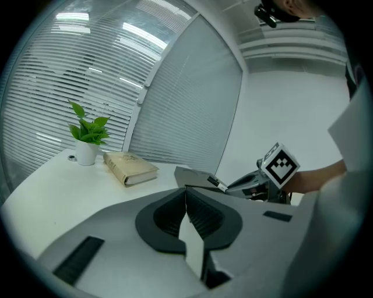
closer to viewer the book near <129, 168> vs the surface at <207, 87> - the book near <129, 168>
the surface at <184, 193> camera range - 0.10 m
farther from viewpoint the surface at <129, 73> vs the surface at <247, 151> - the surface at <247, 151>
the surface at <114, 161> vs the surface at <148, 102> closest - the surface at <114, 161>
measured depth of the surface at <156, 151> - 0.55 m
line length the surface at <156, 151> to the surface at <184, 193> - 0.49 m
